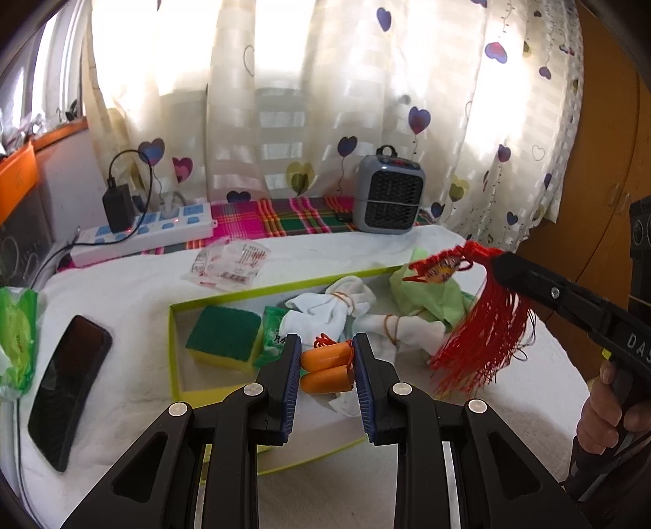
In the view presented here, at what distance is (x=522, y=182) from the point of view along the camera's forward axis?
1.981ft

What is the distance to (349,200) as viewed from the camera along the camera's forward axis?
20.01 inches

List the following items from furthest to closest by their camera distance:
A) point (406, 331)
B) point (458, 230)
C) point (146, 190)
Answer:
point (458, 230) > point (146, 190) > point (406, 331)

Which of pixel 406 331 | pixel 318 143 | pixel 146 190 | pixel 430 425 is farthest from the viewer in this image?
pixel 318 143

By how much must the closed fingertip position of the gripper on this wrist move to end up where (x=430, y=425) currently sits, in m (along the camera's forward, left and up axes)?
(-0.072, -0.031, -0.008)

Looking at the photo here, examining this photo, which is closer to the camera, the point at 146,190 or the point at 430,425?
the point at 430,425

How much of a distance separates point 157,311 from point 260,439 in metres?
0.22

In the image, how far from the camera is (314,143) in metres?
0.41

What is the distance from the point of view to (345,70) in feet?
1.03

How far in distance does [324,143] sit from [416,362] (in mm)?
380

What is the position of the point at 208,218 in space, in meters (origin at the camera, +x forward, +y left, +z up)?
(0.341, 0.174, 0.088)

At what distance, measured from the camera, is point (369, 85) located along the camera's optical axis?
34.1 centimetres

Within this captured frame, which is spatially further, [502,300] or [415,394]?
[502,300]

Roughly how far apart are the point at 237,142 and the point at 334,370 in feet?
1.26

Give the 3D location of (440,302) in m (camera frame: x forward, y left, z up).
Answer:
(0.209, -0.105, -0.023)

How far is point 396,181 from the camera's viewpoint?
359mm

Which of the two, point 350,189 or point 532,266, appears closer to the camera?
point 532,266

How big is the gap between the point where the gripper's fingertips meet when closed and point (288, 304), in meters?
0.09

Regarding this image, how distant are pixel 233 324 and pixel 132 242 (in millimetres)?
239

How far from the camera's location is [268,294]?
0.749 ft

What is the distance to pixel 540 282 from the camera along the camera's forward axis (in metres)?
0.09

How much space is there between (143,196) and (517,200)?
1042 mm

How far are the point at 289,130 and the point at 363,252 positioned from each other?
9.67 inches

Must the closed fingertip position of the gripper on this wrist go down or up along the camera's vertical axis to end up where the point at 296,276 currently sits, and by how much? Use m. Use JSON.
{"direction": "up", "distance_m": 0.035}

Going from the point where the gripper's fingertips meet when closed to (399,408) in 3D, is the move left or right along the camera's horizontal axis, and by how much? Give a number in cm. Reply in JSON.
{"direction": "right", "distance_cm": 2.4}

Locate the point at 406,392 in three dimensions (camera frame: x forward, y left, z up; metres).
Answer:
(0.074, -0.027, -0.039)

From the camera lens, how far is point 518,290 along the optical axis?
0.10 metres
